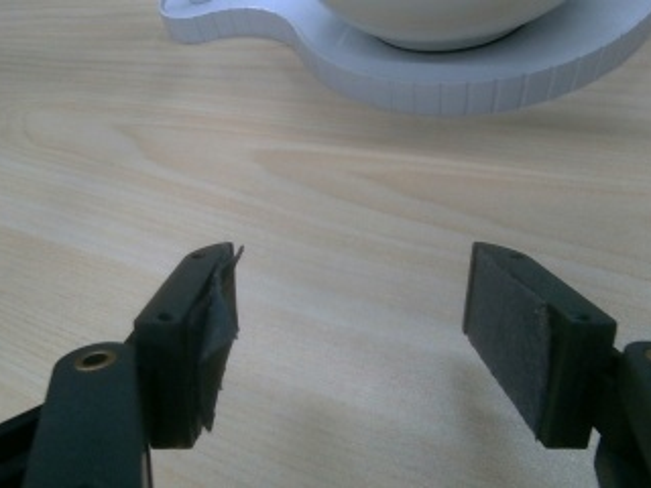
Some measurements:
1. Depth check: is the spot at 196,381 in front of the spot at 601,165 from the camera's point of view? Write 1 for yes and 0 for no.
1
2. The spot at 456,116 or the spot at 540,271, which one's closer? Tell me briefly.
The spot at 540,271, by the look of it.
3. What's the additional depth of the spot at 94,153 compared with the spot at 397,336? Answer in a sentence.
Depth difference is 8.0 cm.
